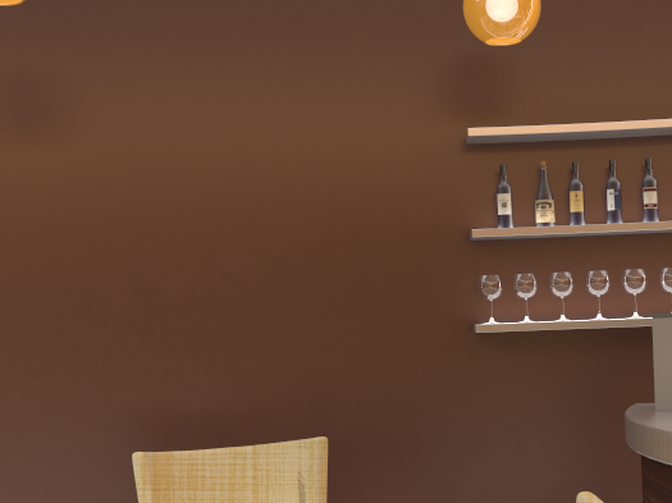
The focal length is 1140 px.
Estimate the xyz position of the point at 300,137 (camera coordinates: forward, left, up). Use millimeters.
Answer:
(5245, 158, 515)

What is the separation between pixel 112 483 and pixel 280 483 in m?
1.02

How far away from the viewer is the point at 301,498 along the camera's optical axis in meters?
3.38

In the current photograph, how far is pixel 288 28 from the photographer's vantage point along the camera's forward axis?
5.27m

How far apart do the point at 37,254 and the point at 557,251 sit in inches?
90.5

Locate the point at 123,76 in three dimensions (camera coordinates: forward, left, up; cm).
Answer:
(516, 92, 76)

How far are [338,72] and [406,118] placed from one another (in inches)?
14.6

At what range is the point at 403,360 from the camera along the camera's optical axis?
5.21 meters

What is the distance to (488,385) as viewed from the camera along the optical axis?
17.0 feet

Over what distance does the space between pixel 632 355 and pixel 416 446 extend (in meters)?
1.08

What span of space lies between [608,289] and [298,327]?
1.41 meters

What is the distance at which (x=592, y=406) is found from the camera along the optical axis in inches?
202

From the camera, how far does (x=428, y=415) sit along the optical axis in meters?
5.20

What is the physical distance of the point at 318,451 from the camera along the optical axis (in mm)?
4324

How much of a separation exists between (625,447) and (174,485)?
210 centimetres

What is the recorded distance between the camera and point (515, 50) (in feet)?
17.2

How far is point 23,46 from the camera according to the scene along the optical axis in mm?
5087

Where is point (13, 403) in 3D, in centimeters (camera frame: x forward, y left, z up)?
(498, 137, -65)
